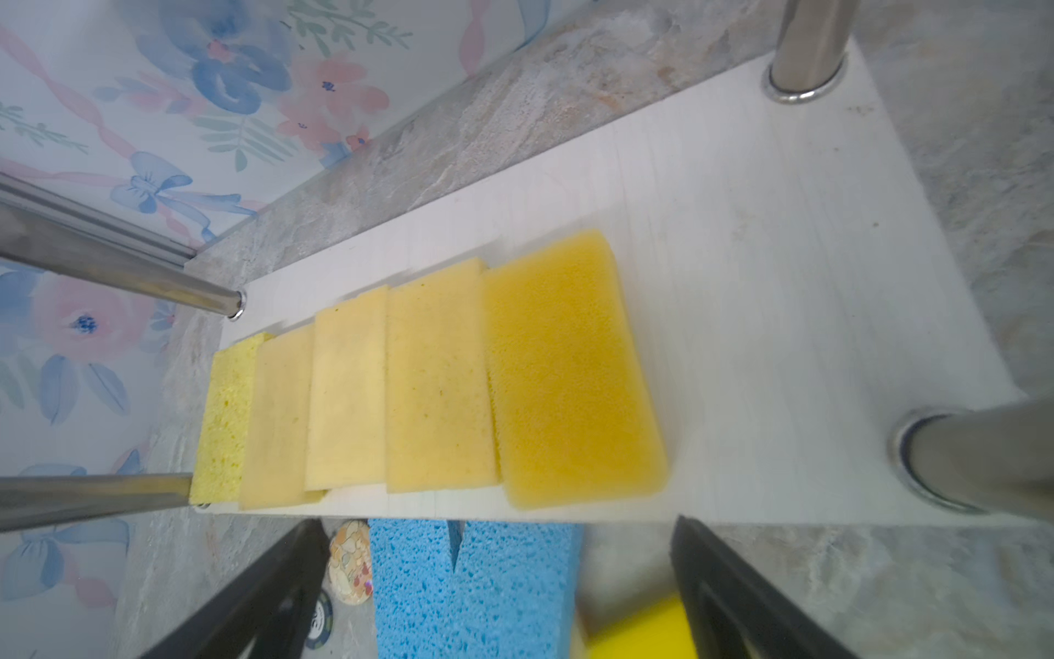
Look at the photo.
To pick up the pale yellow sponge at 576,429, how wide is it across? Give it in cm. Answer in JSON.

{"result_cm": 6.9}

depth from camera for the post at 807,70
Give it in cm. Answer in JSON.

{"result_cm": 16.0}

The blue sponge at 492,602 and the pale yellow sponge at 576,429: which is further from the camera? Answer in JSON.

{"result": "blue sponge"}

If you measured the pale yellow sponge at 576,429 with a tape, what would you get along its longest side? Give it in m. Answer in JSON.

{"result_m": 0.109}

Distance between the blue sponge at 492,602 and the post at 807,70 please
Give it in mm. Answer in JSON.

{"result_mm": 293}

